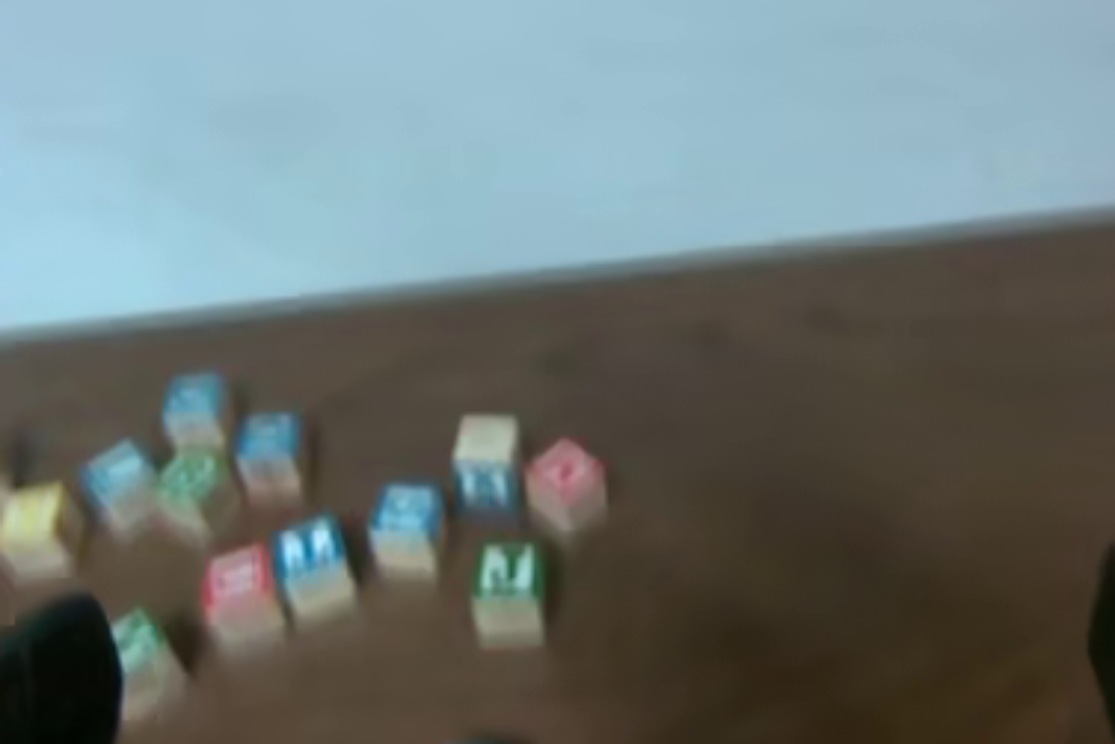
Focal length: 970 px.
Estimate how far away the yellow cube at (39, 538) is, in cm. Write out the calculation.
Actual size ≈ 4.6 cm
Edge pixels: (31, 489), (46, 576)
Apparent size = √((46 - 31)² + (576 - 489)²) = 88 px
Distance = focal length × actual size / apparent size = 970 × 4.6 / 88 = 50.7 cm
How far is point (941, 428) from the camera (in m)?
0.524
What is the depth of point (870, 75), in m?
0.593
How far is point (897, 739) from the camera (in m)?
0.393
